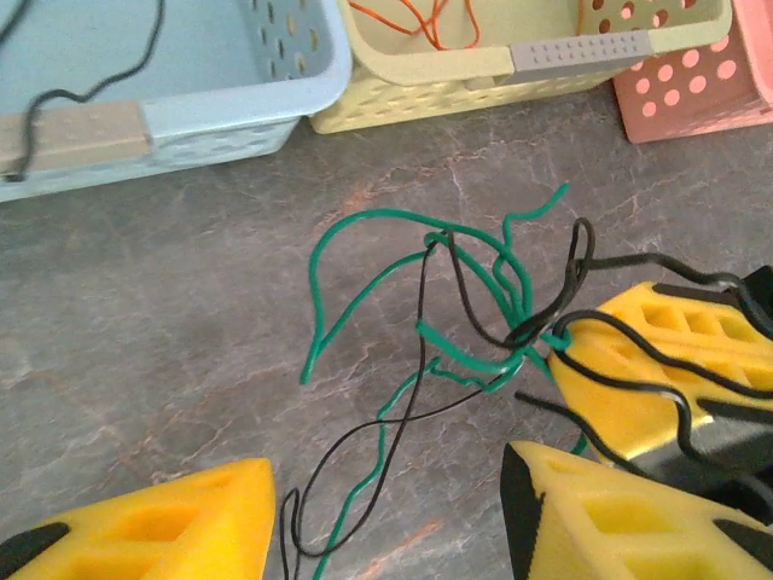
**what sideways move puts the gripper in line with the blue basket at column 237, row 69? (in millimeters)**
Looks like 69 millimeters to the left.

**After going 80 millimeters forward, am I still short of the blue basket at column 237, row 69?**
yes

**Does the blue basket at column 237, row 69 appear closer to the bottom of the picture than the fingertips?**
No.

